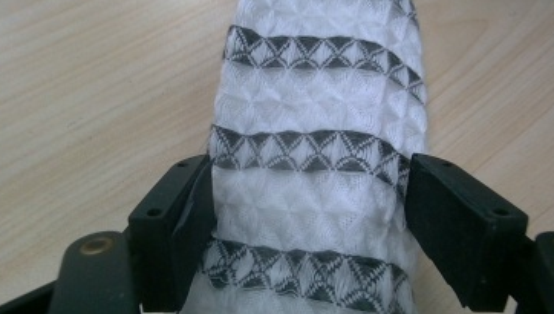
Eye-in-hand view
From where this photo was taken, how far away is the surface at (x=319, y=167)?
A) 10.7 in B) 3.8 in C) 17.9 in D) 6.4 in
B)
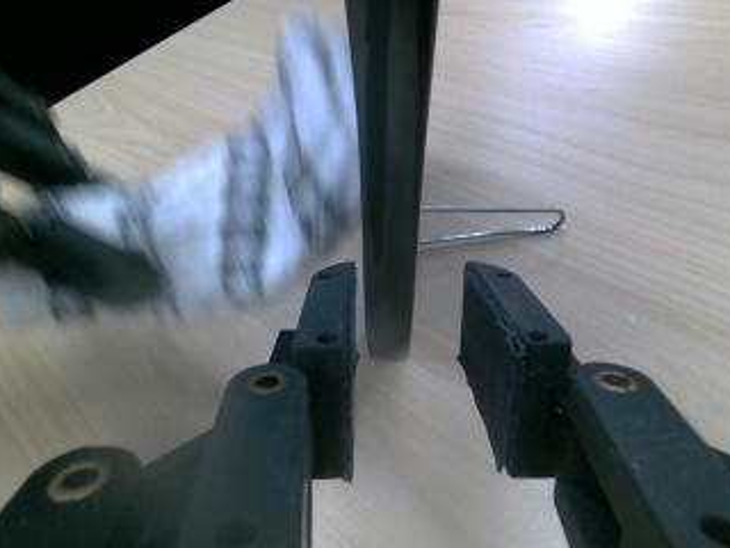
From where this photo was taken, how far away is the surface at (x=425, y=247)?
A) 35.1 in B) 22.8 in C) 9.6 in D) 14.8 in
C)
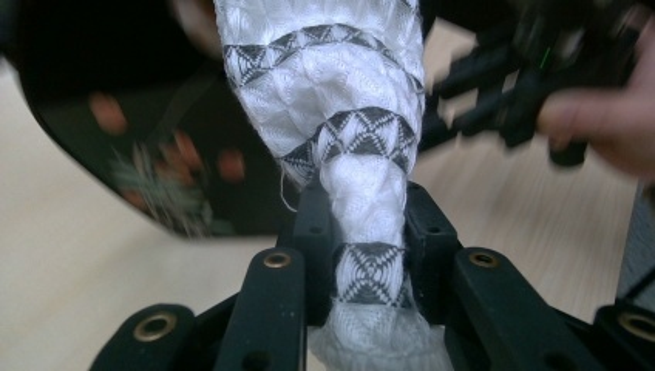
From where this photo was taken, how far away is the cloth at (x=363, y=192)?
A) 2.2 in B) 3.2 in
B)
